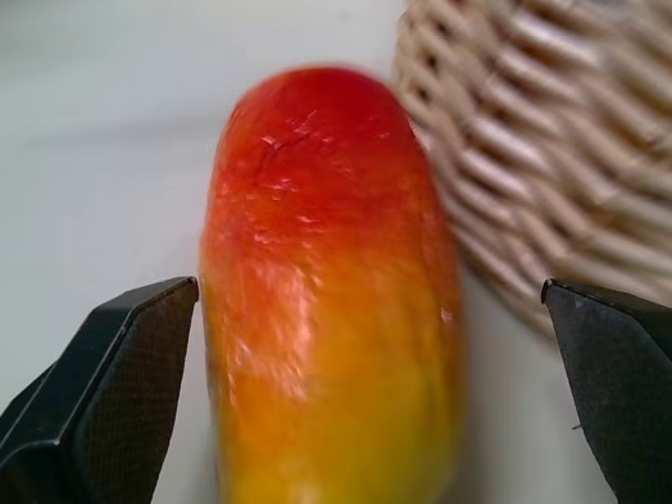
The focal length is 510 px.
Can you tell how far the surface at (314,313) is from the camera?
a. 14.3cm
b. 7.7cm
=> b.
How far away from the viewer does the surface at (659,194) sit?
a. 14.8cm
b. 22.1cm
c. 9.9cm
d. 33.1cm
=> c.
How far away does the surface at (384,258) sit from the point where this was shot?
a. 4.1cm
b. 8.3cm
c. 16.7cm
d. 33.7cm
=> b.
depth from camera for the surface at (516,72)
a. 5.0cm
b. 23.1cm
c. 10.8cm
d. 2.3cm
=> c.
